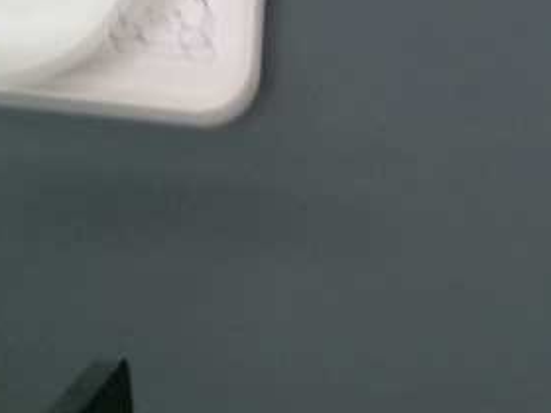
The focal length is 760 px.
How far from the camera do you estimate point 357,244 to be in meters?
0.478

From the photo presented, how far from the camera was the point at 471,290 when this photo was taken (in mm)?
474

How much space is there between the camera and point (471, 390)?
49.7 centimetres

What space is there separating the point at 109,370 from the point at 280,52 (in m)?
0.315

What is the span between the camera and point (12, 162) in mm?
501

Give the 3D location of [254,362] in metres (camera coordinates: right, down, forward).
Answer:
(-0.011, 0.100, 0.517)

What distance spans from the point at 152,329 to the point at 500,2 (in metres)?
0.302

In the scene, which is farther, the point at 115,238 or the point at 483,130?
the point at 115,238

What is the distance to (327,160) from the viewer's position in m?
0.464

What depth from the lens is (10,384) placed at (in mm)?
552

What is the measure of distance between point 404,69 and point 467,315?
0.531 ft

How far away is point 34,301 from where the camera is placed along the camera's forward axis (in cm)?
52.9

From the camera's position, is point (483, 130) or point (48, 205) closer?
point (483, 130)

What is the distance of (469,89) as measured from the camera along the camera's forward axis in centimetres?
43.4

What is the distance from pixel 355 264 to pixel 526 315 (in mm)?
113

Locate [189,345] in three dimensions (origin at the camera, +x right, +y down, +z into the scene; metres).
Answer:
(-0.053, 0.088, 0.520)

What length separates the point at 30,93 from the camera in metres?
0.482

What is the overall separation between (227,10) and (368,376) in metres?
0.249

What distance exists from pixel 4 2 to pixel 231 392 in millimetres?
282

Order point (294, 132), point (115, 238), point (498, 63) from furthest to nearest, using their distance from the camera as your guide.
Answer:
1. point (115, 238)
2. point (294, 132)
3. point (498, 63)

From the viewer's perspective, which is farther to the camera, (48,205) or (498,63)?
(48,205)

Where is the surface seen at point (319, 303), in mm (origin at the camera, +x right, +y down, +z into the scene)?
(29, 61, 495)

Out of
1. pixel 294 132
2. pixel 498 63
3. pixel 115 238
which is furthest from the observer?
pixel 115 238
